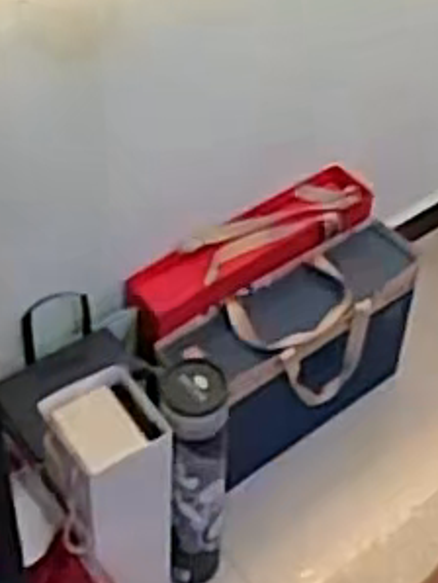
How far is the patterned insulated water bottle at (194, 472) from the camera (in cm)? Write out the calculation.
Edges: (192, 357), (192, 582)
True size ≈ 27.2 cm
Size in the image = 582 - 357 = 225 px
Focal length ≈ 1100 px
Depth = focal length × true size / size in the image = 1100 × 27.2 / 225 = 133.0 cm
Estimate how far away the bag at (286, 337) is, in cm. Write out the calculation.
Edges: (161, 364), (385, 225)
True size ≈ 36.2 cm
Size in the image = √((385 - 161)² + (364 - 225)²) = 264 px
Depth = focal length × true size / size in the image = 1100 × 36.2 / 264 = 150.8 cm
